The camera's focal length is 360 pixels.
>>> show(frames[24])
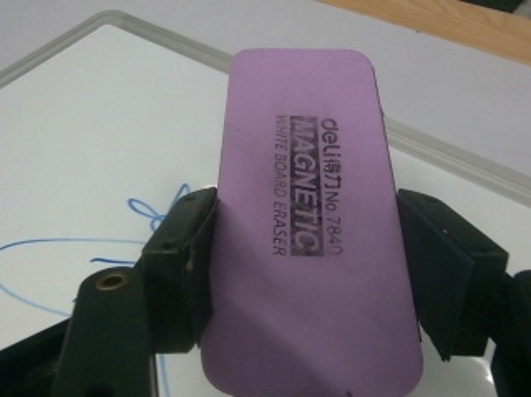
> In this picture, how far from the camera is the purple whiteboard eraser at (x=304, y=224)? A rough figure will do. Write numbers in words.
Nine centimetres.
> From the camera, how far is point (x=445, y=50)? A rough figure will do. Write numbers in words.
Twenty-six centimetres.
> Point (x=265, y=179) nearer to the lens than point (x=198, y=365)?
Yes.
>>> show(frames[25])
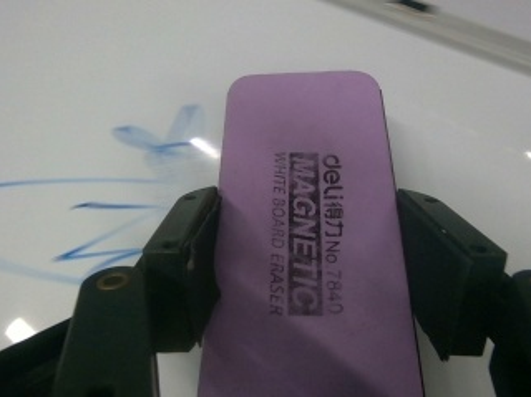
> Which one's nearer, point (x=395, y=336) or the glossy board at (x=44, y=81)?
Point (x=395, y=336).
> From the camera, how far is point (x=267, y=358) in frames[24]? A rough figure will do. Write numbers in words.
Eight centimetres.
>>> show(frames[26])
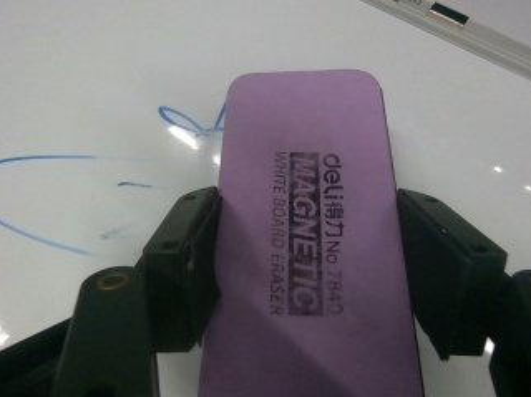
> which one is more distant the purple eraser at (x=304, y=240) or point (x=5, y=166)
Point (x=5, y=166).
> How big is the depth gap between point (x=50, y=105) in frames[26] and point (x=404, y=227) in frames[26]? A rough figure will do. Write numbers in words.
Seven centimetres.
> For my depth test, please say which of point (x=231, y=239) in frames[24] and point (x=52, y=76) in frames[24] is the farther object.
Point (x=52, y=76) in frames[24].
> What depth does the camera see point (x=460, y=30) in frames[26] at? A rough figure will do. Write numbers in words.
Seventeen centimetres.
